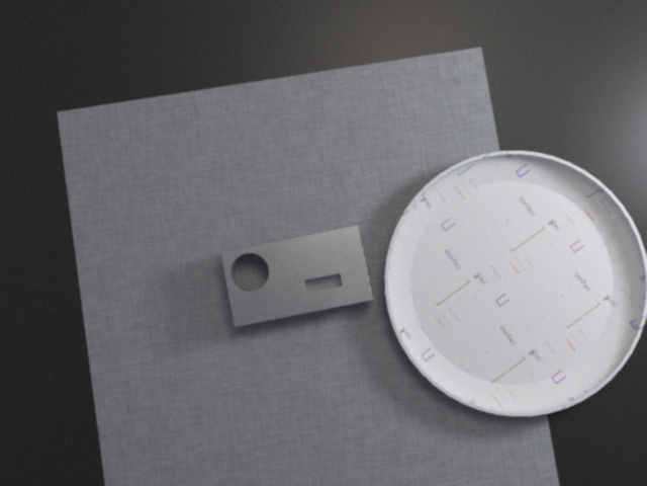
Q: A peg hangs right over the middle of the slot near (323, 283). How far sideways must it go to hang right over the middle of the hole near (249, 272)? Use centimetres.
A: about 6.8 centimeters
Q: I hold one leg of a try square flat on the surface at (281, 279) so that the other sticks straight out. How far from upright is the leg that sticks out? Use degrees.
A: about 0 deg
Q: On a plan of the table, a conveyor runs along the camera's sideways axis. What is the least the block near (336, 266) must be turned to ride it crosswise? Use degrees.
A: about 78 deg
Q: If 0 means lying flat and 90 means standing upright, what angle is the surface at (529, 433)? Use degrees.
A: about 0 deg
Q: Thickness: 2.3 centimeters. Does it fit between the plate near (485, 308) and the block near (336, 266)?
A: no
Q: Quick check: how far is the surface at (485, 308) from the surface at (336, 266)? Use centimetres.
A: about 15.0 centimeters
